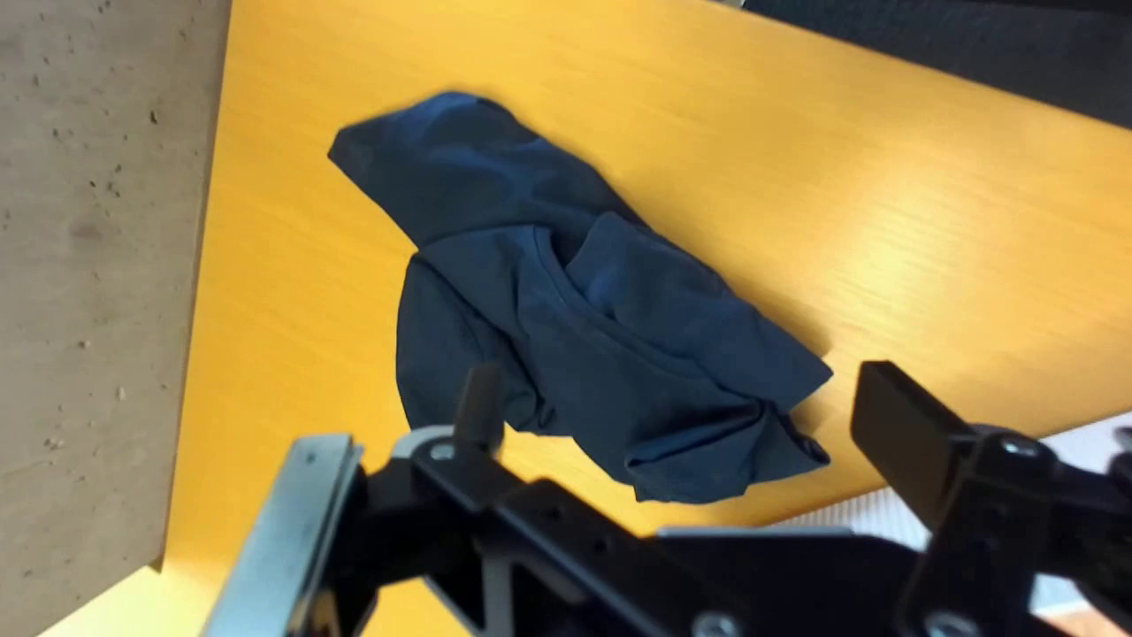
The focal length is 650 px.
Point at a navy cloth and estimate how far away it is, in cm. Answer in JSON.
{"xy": [575, 310], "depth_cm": 43.8}
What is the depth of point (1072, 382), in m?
0.399
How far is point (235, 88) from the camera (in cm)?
57.7
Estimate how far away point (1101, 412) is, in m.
0.397
